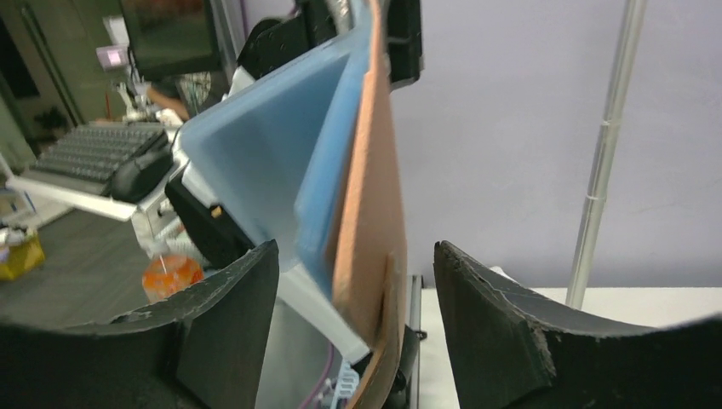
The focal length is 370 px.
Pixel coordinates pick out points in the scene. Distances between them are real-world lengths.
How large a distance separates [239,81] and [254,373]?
0.280 metres

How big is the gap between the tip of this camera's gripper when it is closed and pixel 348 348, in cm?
35.4

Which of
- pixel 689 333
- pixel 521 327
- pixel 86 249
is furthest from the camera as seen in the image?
pixel 86 249

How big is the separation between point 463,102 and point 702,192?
1.441 ft

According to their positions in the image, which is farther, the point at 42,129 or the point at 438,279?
the point at 42,129

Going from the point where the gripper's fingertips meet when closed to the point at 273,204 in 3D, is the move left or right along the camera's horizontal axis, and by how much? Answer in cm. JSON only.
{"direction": "left", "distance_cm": 2.9}

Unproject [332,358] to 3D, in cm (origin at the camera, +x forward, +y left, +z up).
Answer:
(63.3, 4.6, -26.3)

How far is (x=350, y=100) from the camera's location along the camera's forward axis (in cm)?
9.6

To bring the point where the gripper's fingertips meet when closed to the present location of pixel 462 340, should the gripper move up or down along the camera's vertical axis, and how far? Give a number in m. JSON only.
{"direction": "down", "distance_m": 0.023}

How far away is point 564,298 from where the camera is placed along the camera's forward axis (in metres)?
0.685

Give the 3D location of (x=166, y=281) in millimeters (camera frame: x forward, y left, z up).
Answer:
(668, 352, -138)

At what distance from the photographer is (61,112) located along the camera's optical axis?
4331mm

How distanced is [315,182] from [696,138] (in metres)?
0.757

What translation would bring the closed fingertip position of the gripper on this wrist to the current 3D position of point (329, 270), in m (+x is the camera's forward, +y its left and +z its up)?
(-0.070, 0.005, 0.003)

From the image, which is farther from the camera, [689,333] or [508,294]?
[508,294]

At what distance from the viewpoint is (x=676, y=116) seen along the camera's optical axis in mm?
580

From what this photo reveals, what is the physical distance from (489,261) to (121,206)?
65.5 cm

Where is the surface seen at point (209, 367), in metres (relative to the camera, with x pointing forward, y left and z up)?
(0.081, 0.033, -0.036)

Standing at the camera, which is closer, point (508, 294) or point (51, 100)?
point (508, 294)

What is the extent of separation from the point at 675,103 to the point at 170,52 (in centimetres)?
79.8

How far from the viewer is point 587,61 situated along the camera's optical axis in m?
0.566

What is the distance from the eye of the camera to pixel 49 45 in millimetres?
4039

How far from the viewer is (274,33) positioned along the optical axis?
30.2 cm

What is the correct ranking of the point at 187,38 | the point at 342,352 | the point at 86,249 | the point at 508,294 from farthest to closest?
the point at 86,249 → the point at 187,38 → the point at 342,352 → the point at 508,294

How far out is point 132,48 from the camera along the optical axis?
67.6 cm

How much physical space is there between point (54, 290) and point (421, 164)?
2904mm

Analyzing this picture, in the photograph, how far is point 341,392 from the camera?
57.1cm
